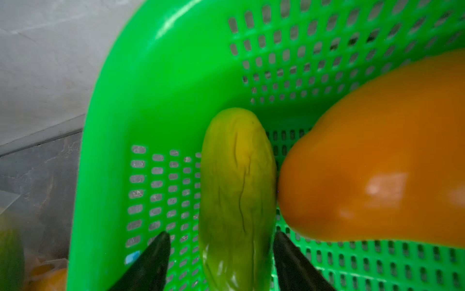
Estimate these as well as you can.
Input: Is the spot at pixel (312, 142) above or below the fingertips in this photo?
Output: above
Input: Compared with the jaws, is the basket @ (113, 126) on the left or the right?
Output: left
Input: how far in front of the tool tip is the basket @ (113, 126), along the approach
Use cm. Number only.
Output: 1.0
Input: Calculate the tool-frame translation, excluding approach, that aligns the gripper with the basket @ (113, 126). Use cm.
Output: left: 5.3, then up: 6.1
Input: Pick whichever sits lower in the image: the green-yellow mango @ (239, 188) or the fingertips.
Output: the fingertips
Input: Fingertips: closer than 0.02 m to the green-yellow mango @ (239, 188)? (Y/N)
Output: N
